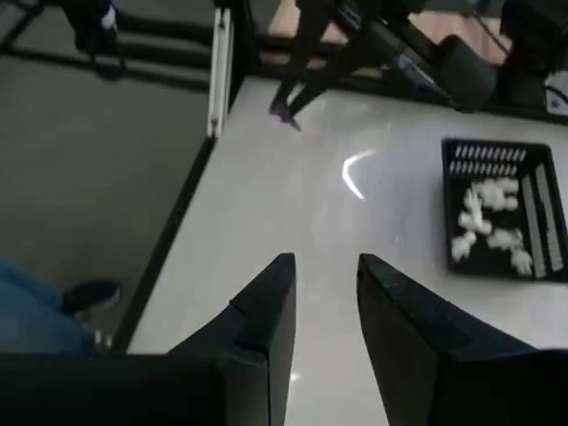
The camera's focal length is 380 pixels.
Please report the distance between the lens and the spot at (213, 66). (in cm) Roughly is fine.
approx. 49 centimeters
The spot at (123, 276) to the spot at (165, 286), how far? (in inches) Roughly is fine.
approx. 41 inches
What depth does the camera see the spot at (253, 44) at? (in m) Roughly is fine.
approx. 0.52 meters
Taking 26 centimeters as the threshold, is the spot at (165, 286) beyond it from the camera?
yes
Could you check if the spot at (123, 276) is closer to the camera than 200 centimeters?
yes
